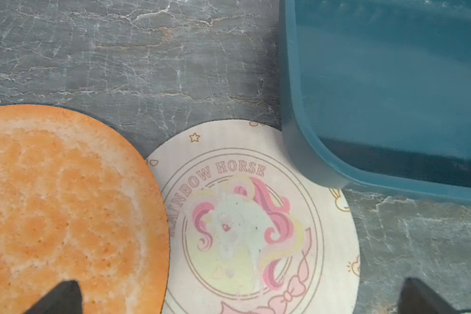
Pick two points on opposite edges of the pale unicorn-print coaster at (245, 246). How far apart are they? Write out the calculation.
Physical size ~ 13.8 cm
Edges: (170, 263), (360, 263)
Apparent size = 360 - 170 = 190 px
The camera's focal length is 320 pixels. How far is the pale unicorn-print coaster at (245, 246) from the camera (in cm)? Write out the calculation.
Depth = focal length * physical size / apparent size = 320 * 13.8 / 190 = 23.2 cm
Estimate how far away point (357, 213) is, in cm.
25.8
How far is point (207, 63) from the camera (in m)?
0.31
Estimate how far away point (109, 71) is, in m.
0.29
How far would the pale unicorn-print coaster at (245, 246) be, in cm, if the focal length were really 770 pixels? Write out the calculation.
Depth = focal length * physical size / apparent size = 770 * 13.8 / 190 = 55.9 cm
